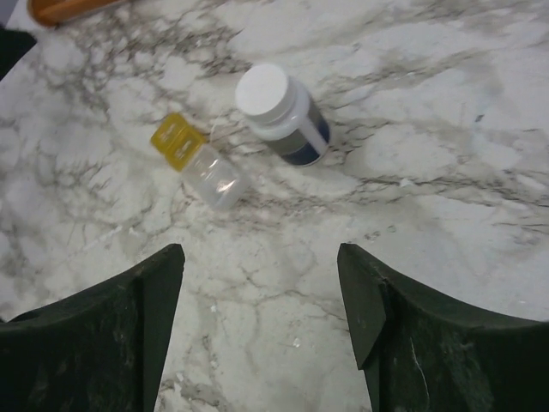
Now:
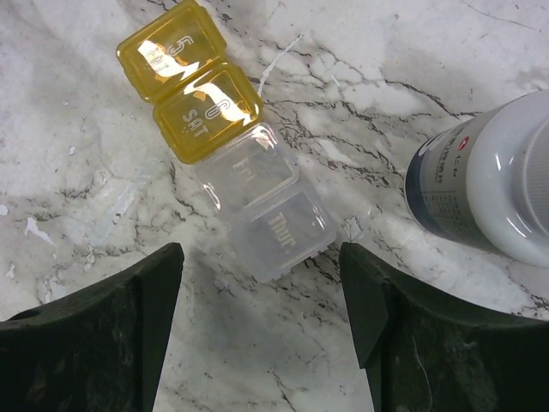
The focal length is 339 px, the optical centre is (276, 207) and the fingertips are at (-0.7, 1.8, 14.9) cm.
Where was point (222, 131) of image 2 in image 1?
[189, 153]
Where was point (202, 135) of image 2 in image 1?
[182, 157]
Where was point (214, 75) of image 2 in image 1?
[184, 134]
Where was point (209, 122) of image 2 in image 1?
[184, 151]
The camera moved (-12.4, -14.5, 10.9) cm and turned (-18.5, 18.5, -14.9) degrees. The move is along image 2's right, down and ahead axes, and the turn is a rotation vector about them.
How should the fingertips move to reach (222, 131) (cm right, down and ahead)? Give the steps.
Same point in image 1: (189, 153)
Lens distortion: small
With the camera's turn undone = (189, 153) rotated by (18.5, -18.5, 14.9) degrees = (75, -35)
Disparity in y = -35 - 131 = -166 px
Pixels from centre = -35 - 207 = -242 px
Depth = (focal length × move down - pixels from centre × move ahead) / disparity = (339 × (-14.5) - (-242) × 10.9) / (-166) = (-4915.5 - (-2637.8)) / (-166) = -2277.7 / (-166) = 13.7 cm
Right of the camera = (x - centre x) × depth / focal length = (222 - 276) × 13.7 / 339 = -2.2 cm
Down from the camera = (y - centre y) × depth / focal length = (131 - 207) × 13.7 / 339 = -3.1 cm
Offset = (right, down, depth) - fingertips = (-2.2, -3.1, 13.7) - (-0.7, 1.8, 14.9) = (-1.5, -4.9, -1.2) cm
If I closed now, would that point be between the fingertips? no
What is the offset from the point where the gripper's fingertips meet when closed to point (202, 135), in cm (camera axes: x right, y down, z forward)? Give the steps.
Same point in image 1: (182, 157)
Lens distortion: small
With the camera's turn undone = (182, 157) rotated by (18.5, -18.5, 14.9) degrees = (64, -33)
Disparity in y = -33 - 135 = -168 px
Pixels from centre = -33 - 207 = -240 px
Depth = (focal length × move down - pixels from centre × move ahead) / disparity = (339 × (-14.5) - (-240) × 10.9) / (-168) = (-4915.5 - (-2616)) / (-168) = -2299.5 / (-168) = 13.7 cm
Right of the camera = (x - centre x) × depth / focal length = (202 - 276) × 13.7 / 339 = -3.0 cm
Down from the camera = (y - centre y) × depth / focal length = (135 - 207) × 13.7 / 339 = -2.9 cm
Offset = (right, down, depth) - fingertips = (-3.0, -2.9, 13.7) - (-0.7, 1.8, 14.9) = (-2.3, -4.7, -1.2) cm
If I closed now, would that point be between the fingertips? no
